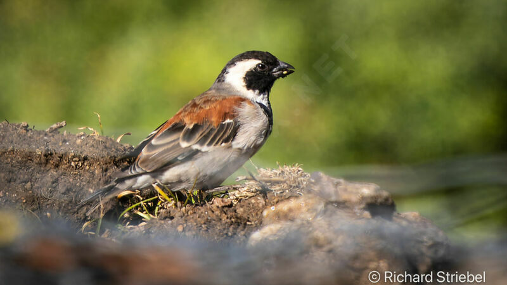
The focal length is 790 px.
How far is the bird from where the picture was taken in mm?
It's roughly 449 mm from the lens.

I'd like the real length of the bird, please. Answer in mm.
I'd guess 143 mm.

